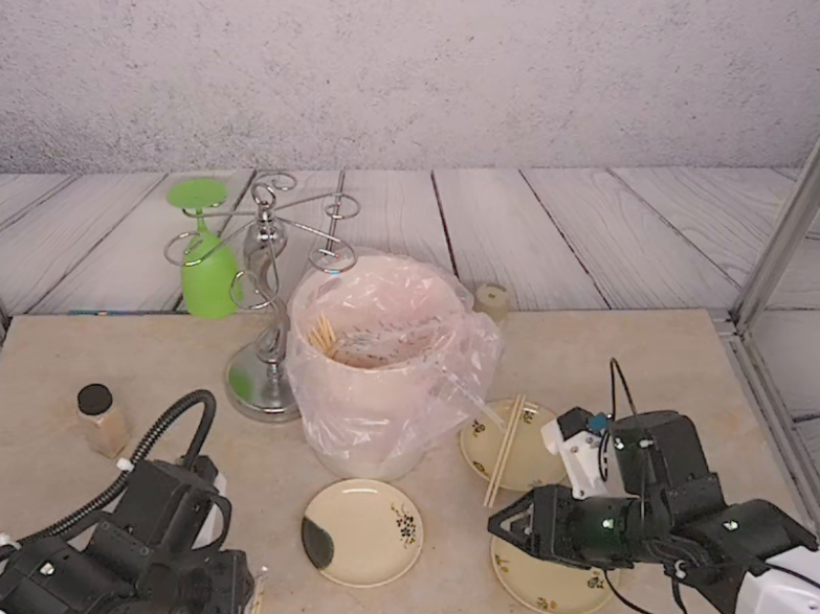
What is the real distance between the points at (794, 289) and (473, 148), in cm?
52.9
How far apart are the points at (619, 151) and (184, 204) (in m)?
0.582
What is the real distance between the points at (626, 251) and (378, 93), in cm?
46.0
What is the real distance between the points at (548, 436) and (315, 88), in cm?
52.7
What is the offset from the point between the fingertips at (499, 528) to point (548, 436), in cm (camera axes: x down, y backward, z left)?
-9.6, 2.8, -4.2
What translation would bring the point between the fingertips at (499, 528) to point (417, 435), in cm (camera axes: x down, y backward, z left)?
-8.9, -7.7, 7.4
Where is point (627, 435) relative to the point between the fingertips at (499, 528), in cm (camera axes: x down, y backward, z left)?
-10.7, 15.9, -7.1
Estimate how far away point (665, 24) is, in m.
0.928
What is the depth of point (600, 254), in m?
1.192
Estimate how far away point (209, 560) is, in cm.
67.1
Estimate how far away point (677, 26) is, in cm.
93.3
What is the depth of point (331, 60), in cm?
96.6
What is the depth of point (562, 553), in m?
0.701
